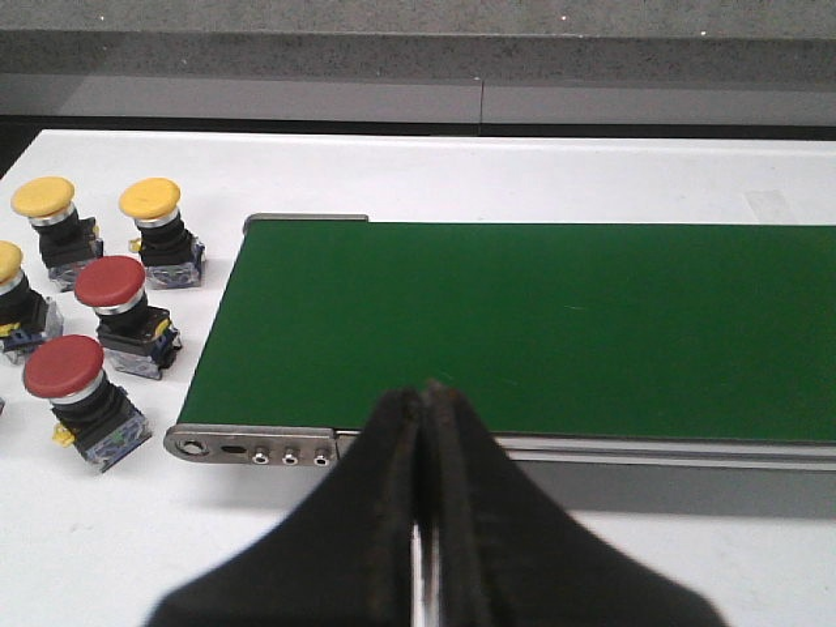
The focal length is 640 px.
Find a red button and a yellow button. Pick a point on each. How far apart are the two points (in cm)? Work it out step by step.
Red button: pixel (65, 365), depth ~ 32.1 cm
Yellow button: pixel (149, 199), depth ~ 41.2 cm
Gap across the image ~ 9.5 cm
Depth gap = 41.2 - 32.1 = 9.1 cm
Distance = sqrt(gap across the image**2 + depth gap**2) = sqrt(9.5**2 + 9.1**2) = 13.2 cm
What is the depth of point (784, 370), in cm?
31.7
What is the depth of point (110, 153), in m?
0.577
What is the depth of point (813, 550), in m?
0.322
